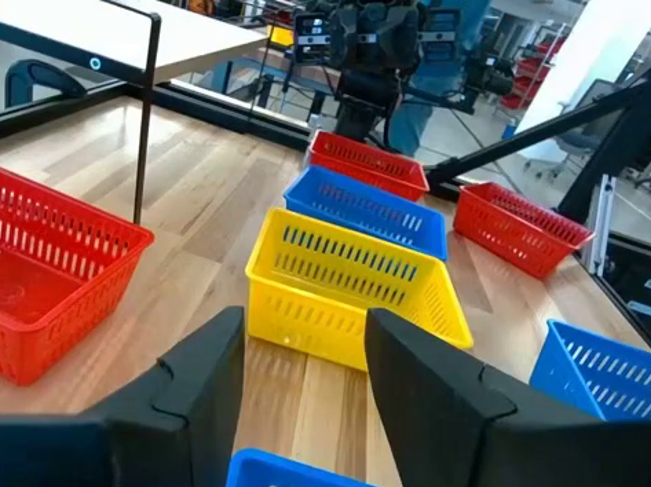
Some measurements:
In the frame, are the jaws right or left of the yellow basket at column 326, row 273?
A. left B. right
A.
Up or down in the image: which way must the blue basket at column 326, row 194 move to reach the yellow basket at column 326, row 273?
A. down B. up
A.
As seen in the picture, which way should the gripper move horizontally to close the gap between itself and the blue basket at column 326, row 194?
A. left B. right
B.
